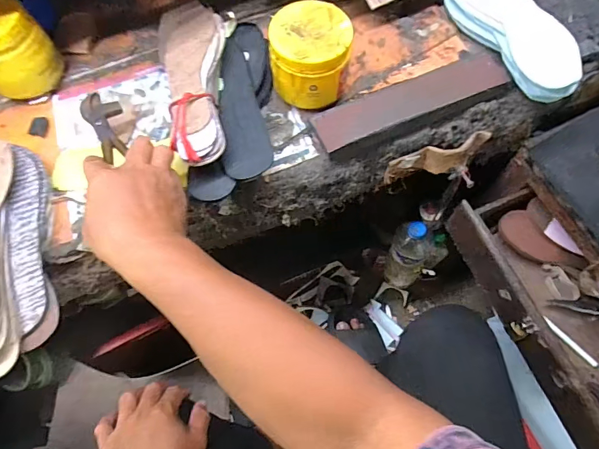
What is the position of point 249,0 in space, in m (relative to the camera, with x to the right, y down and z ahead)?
(-0.073, -0.332, 0.600)

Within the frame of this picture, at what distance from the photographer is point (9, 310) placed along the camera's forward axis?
426 millimetres

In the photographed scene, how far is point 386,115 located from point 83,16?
0.46 metres

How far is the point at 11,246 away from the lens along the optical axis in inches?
17.82

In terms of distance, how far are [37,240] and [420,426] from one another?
17.25 inches

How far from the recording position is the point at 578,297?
612mm

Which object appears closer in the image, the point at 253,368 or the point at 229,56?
the point at 253,368

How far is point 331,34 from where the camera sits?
0.45m

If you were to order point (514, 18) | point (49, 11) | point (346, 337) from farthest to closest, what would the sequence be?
point (346, 337) > point (49, 11) > point (514, 18)

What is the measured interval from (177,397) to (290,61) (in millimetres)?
431

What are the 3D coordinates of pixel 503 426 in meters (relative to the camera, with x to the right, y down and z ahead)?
(0.253, 0.250, 0.498)

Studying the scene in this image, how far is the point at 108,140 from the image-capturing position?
0.46 metres

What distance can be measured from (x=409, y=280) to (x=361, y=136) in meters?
0.47

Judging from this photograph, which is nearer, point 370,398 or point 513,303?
point 370,398

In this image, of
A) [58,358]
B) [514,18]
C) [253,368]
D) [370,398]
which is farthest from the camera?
[58,358]

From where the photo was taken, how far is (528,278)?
63.5 cm

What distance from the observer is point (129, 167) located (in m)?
0.39

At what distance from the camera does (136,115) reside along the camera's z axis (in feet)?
1.77

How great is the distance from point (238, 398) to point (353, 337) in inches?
27.37

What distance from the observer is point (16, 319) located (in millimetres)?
430

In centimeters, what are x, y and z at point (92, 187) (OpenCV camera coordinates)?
(-18.6, -3.3, 36.9)

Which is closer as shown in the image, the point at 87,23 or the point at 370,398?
the point at 370,398

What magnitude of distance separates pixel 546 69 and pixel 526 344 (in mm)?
372
